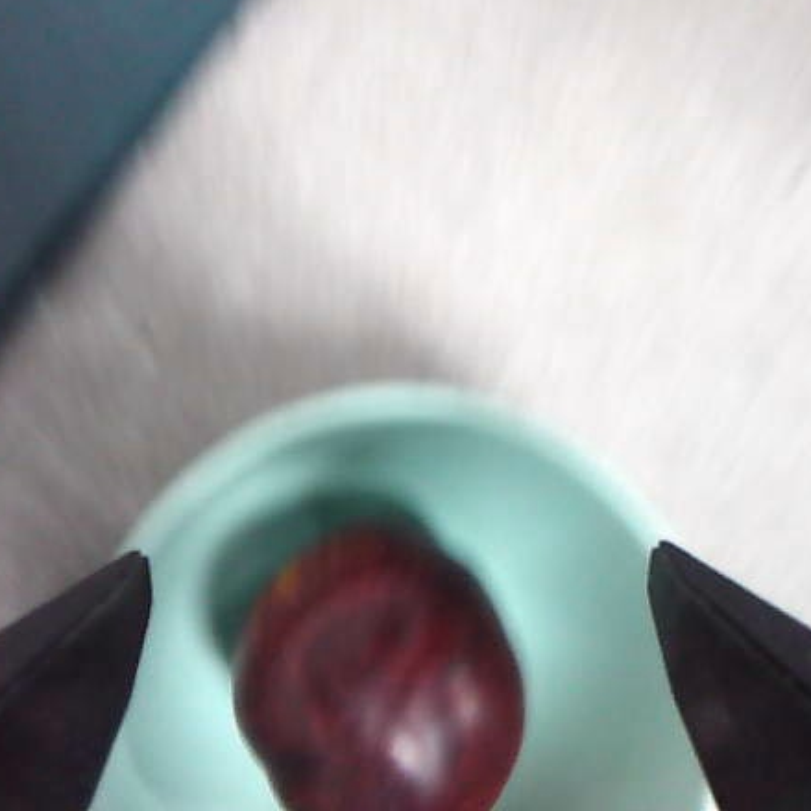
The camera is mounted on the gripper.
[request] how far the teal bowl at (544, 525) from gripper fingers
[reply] 7.7 centimeters.
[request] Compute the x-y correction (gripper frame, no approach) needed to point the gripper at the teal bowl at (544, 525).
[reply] 3.1 centimeters right, then 3.1 centimeters down.
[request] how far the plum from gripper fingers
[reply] 4.1 centimeters.
